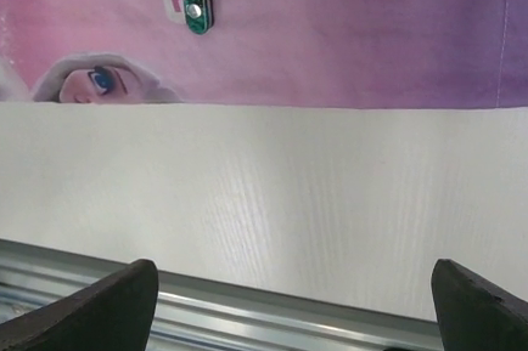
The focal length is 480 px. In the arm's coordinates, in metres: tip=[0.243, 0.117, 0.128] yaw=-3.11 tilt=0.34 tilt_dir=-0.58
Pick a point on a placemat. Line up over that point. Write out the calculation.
Placemat: at (427, 1)
Where the gripper would land: (360, 104)
Error right in the picture ~ 0.024 m
Error up in the picture ~ 0.051 m
Picture right, in the arm's axes = (cos(yaw), sin(yaw)) = (cos(-3.11), sin(-3.11)) = (-1.000, -0.032)
Picture up, in the arm's axes = (-sin(yaw), cos(yaw)) = (0.032, -1.000)
Move = error right * picture right + error up * picture up = 0.024 * (-1.000, -0.032) + 0.051 * (0.032, -1.000) = (-0.022, -0.052) m
Goal = tip + move = (0.243, 0.117) + (-0.022, -0.052) = (0.221, 0.065) m
Length of the move = sqrt((-0.022)**2 + (-0.052)**2) = 0.056 m
Lined up before moving (within 0.02 m)? 0.056 >= 0.02, so no
